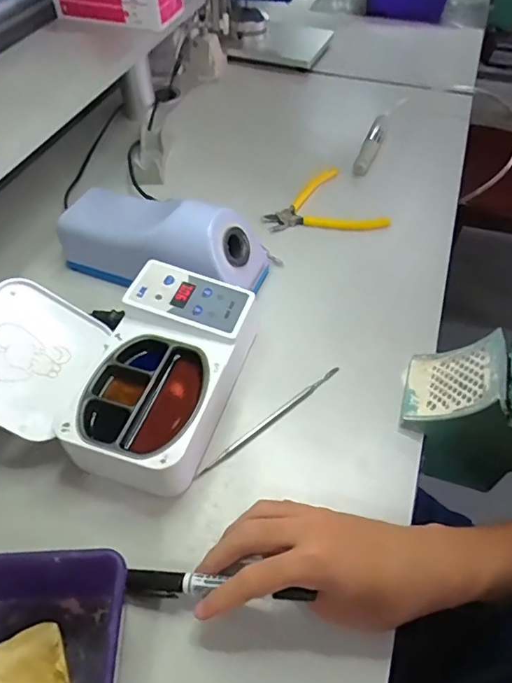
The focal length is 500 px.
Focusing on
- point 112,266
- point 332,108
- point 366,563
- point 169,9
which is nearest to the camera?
point 366,563

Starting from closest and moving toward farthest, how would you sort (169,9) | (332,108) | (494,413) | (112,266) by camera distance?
(494,413) < (112,266) < (169,9) < (332,108)

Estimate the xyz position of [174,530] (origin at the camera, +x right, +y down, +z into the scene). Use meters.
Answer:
(-0.063, 0.145, 0.384)

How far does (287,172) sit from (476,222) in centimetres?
65.4

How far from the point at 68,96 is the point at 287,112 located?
1.702ft

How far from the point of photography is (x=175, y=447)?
1.207 feet

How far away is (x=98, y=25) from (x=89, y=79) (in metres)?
0.077

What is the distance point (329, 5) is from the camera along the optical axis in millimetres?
2283

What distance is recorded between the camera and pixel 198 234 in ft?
1.596

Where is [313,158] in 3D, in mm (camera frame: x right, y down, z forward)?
(143, -454, 1235)

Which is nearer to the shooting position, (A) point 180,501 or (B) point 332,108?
(A) point 180,501

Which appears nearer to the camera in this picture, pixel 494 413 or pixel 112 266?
pixel 494 413

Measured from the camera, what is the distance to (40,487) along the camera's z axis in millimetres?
408

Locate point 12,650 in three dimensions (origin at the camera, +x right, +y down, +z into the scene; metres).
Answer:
(-0.151, 0.191, 0.308)

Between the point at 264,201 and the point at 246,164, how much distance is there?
0.137 m

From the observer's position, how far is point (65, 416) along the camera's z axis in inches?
15.29

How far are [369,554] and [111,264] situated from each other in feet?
1.262

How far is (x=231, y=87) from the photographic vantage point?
1072mm

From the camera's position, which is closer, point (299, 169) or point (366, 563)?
point (366, 563)

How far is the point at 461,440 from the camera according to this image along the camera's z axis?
1.404ft

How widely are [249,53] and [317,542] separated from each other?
1005 millimetres

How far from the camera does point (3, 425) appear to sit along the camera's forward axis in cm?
39.0

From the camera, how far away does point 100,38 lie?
2.354 feet
